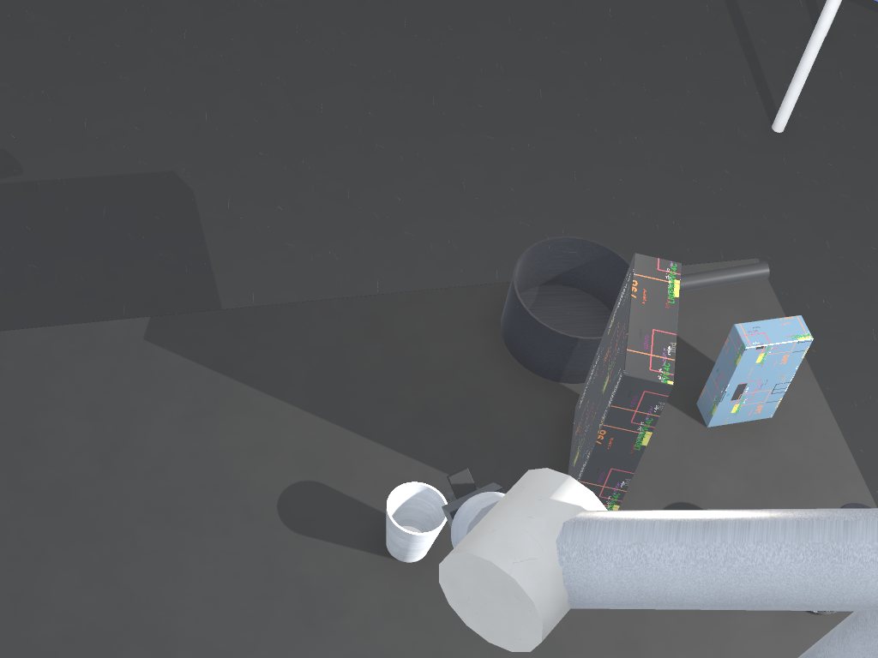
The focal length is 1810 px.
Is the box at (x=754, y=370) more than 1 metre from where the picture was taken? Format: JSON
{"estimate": true}
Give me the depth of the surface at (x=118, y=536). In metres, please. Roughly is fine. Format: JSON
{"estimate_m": 2.0}
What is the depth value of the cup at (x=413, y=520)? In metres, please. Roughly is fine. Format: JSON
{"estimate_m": 2.1}
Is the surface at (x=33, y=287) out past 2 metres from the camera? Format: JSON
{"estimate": true}
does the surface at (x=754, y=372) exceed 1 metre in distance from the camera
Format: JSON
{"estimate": true}
